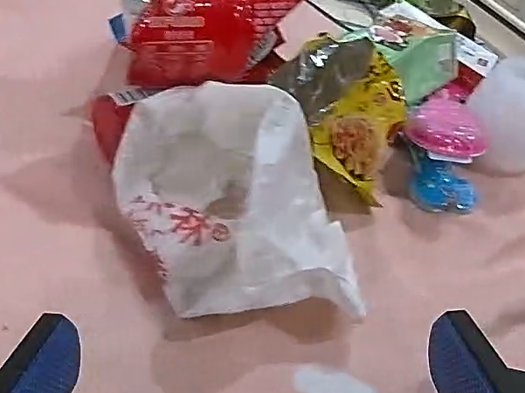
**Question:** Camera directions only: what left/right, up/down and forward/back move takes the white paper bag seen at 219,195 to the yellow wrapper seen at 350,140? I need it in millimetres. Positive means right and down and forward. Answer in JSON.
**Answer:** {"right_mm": 53, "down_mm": -22, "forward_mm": 57}

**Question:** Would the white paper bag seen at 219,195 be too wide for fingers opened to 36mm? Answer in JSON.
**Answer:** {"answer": true}

